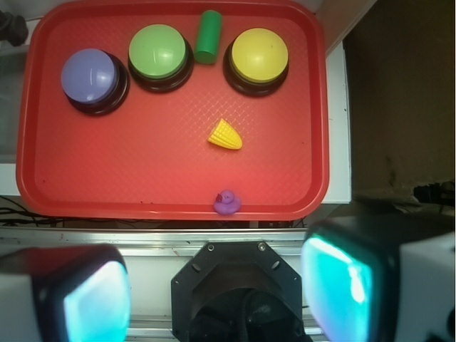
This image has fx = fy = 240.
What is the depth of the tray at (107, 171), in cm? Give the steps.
True span ~ 41.0 cm
Edges: (21, 110), (326, 110)
Apparent span = 326 - 21 = 305 px
Distance = focal length * true span / apparent span = 240 * 41.0 / 305 = 32.3 cm
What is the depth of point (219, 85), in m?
0.314
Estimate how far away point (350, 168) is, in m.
0.322
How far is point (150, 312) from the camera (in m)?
0.292
